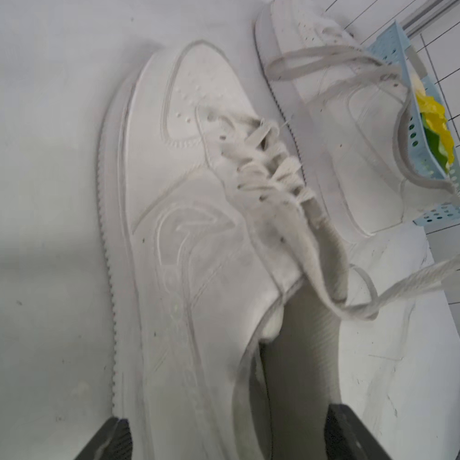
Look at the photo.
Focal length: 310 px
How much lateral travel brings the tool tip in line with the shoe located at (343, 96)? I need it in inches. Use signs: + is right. 5.0
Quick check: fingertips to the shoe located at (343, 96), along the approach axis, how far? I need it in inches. 10.3
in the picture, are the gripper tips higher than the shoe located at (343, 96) no
